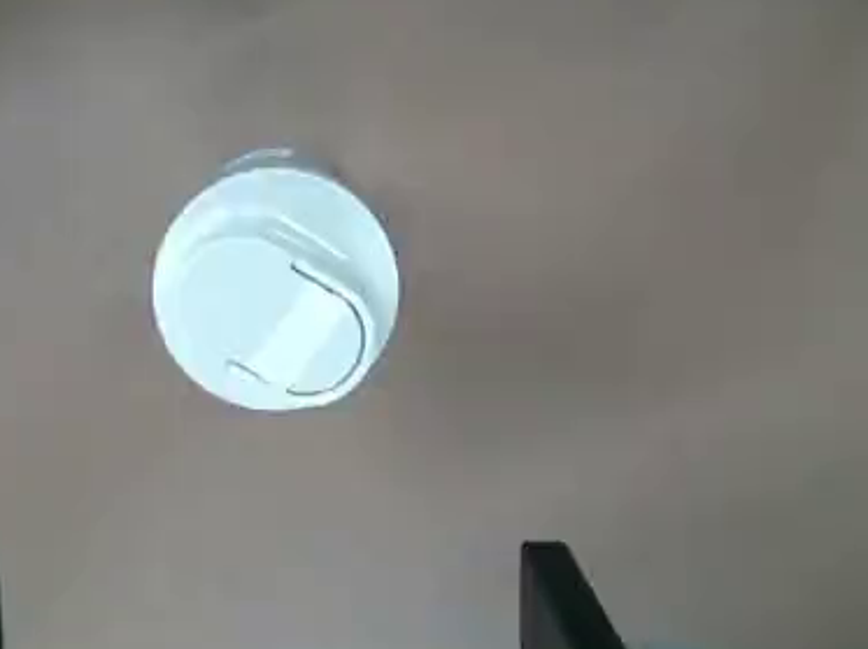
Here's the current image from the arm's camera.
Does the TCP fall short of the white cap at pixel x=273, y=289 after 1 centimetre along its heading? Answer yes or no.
Yes.
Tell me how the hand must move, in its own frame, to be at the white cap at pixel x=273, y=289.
1 mm to the left, then 40 mm up, then 35 mm forward.
